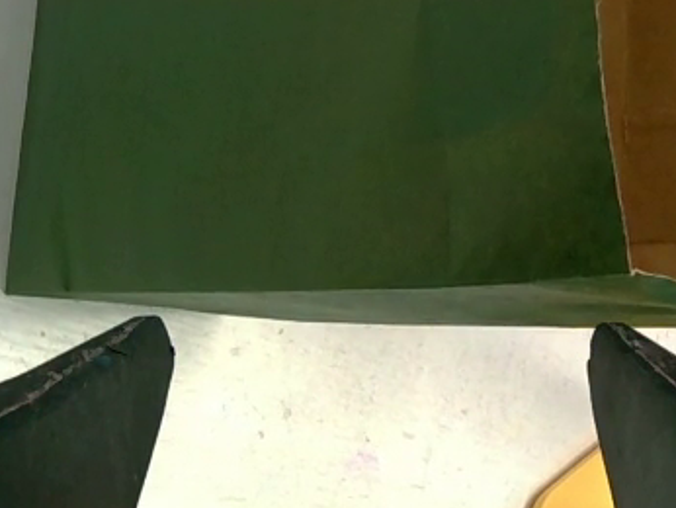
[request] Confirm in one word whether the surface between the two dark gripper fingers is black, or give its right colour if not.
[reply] White
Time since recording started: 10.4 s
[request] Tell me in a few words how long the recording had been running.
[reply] 10.4 seconds
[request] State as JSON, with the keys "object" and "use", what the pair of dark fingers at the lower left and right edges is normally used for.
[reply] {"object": "gripper fingers", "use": "grasping and holding objects"}
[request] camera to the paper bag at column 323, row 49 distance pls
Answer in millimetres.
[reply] 188
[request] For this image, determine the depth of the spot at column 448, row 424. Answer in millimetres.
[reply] 520
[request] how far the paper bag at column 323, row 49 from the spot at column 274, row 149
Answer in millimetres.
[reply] 29
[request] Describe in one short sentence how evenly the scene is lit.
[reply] The lighting is uneven, with the lower surface bright and the upper part much darker.
